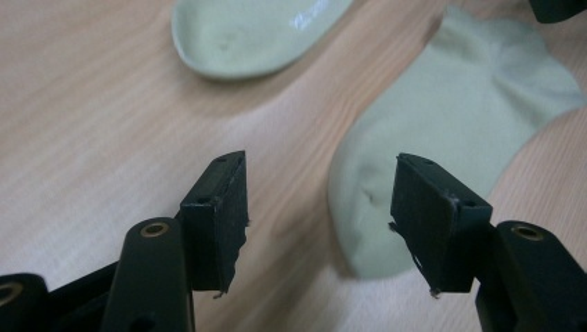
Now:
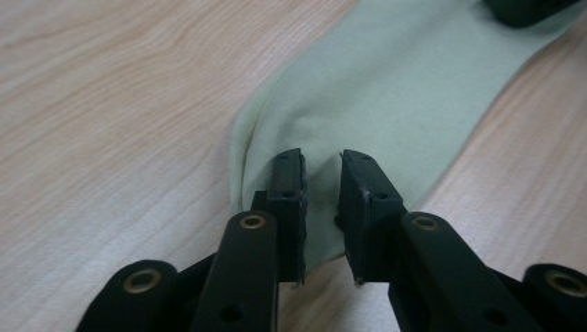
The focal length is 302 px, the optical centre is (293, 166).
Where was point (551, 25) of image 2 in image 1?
out of view
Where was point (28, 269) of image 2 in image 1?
[22, 80]
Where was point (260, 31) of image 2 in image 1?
out of view
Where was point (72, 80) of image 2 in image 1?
out of view
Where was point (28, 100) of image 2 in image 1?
out of view
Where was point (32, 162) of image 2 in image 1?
[20, 19]
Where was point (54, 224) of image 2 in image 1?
[40, 56]
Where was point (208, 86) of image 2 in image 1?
out of view
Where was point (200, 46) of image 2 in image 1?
out of view
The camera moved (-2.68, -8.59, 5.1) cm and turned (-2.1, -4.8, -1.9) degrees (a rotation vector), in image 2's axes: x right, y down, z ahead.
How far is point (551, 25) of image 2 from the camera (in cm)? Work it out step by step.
Match in image 1: out of view, so can't triangulate
Depth ≈ 13.3 cm
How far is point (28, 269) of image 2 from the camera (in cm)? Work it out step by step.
Match in image 1: (22, 80)
Lens distortion: small
With the camera's turn undone = (22, 80) rotated by (2.1, 4.8, 1.9) degrees = (65, 66)
Disparity in y = 66 − 269 = -203 px
Pixels from centre = 66 − 166 = -100 px
Depth = (focal length × move down − pixels from centre × move ahead) / disparity = (302 × (-8.59) − (-100) × 5.1) / (-203) = (-2594.18 − (-510)) / (-203) = -2084.18 / (-203) = 10.3 cm
